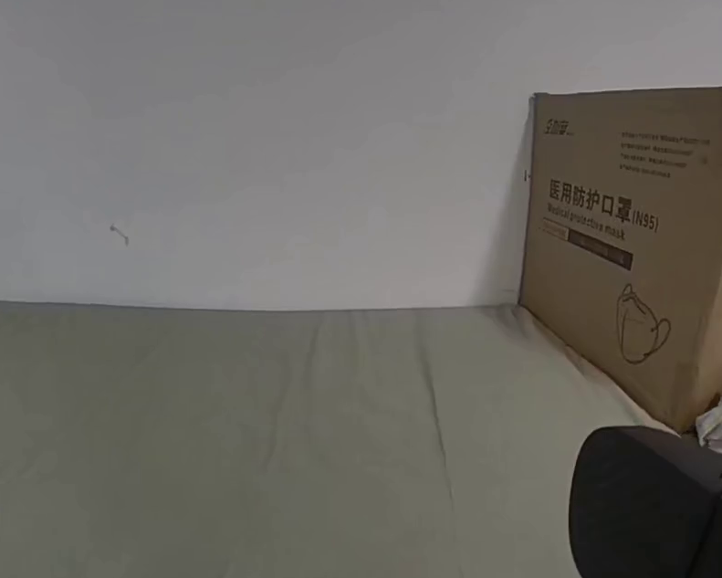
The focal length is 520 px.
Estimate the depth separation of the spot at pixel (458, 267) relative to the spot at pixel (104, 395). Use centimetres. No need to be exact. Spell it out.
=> forty-eight centimetres
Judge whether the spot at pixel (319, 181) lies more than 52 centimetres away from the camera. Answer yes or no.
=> yes
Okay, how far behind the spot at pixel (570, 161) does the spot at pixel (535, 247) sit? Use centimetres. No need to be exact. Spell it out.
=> seventeen centimetres
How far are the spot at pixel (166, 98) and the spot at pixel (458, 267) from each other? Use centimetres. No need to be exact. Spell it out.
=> seventy-four centimetres
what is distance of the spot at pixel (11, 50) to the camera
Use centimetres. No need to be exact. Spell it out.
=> eighty-four centimetres
